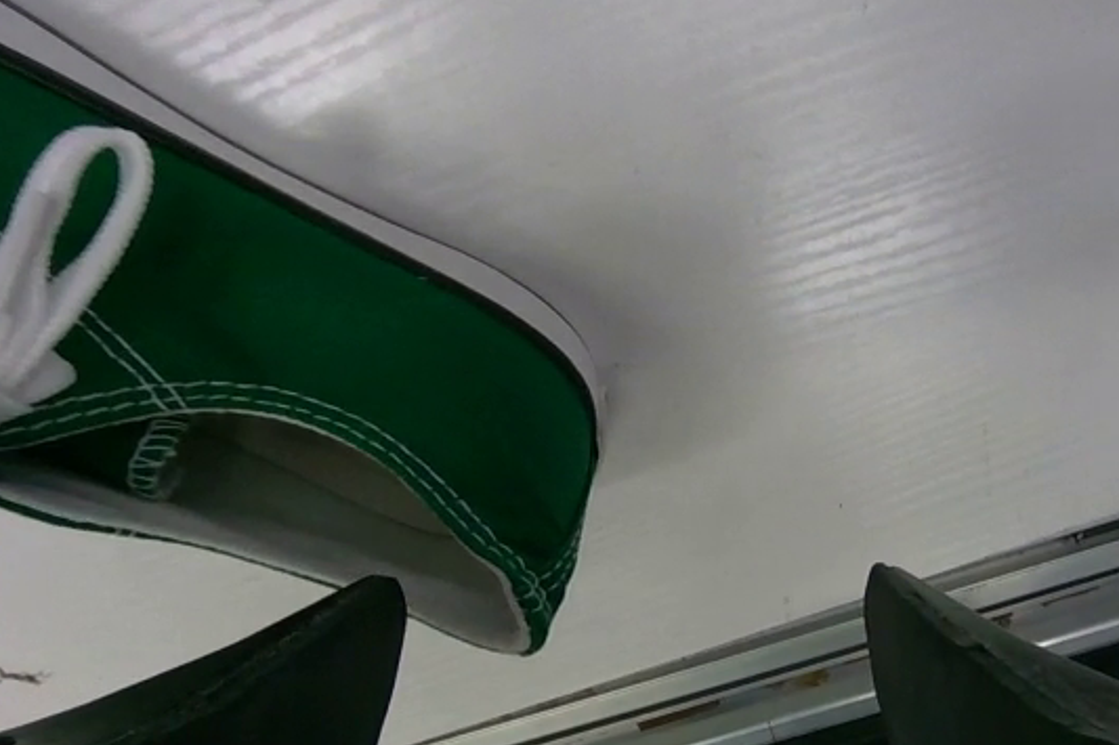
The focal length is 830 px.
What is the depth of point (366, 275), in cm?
16.5
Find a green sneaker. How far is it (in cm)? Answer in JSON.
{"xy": [240, 378], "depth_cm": 15.9}
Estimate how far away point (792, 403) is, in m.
0.217
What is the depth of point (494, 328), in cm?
17.2
